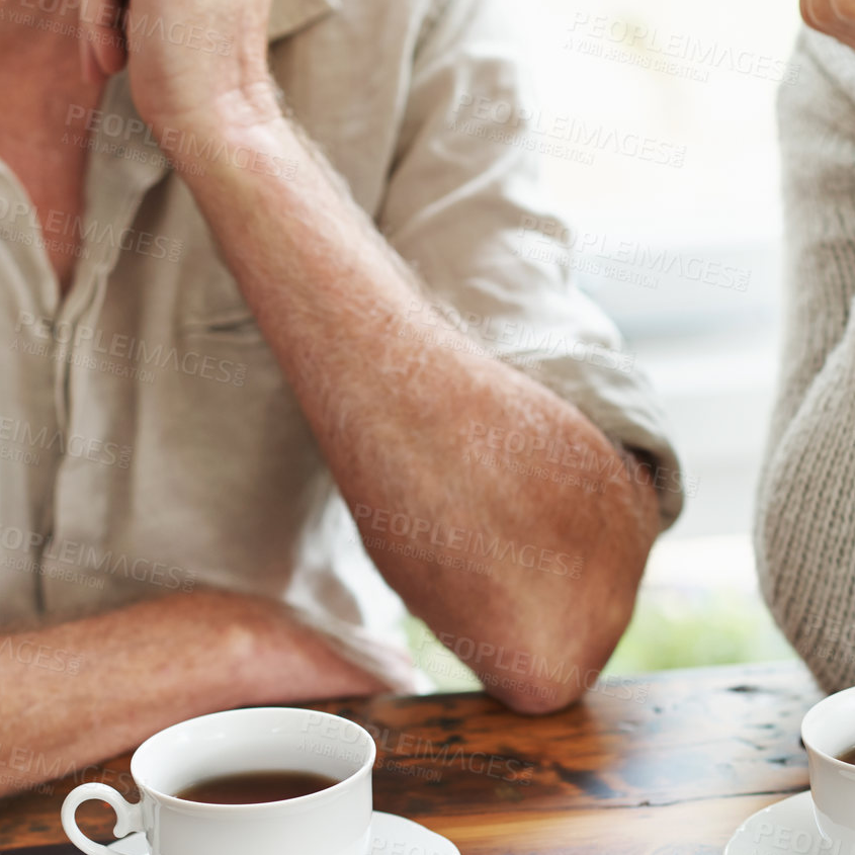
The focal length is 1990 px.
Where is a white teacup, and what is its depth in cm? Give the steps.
Location: (251, 839)
Opposite edges: (64, 828), (366, 818)
Size in the image = √((366 - 64)² + (828 - 818)²) = 302 px
Physical size ≈ 11.0 cm
Depth = focal length · physical size / size in the image = 1990 · 11.0 / 302 = 72.5 cm
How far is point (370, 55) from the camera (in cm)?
108.2
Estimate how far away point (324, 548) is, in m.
1.177
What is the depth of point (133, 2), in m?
0.978
